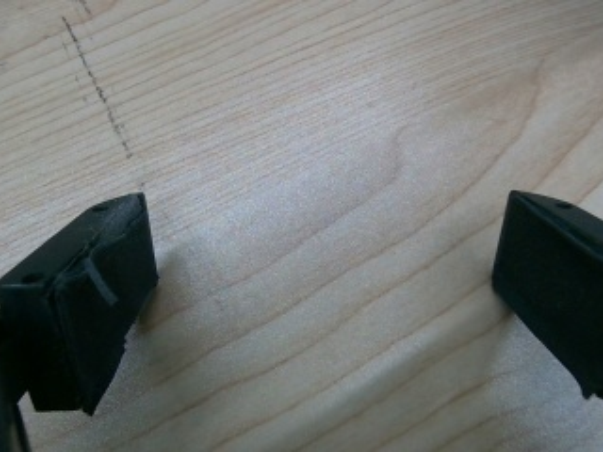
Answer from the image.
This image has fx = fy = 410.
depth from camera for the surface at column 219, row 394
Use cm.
9.0

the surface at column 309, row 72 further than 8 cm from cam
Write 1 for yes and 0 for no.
1

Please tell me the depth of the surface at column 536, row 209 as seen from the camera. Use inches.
3.2

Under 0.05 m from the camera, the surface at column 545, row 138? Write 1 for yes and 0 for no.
0

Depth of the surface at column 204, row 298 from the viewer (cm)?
9.8

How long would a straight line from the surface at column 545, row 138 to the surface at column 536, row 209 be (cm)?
5.0

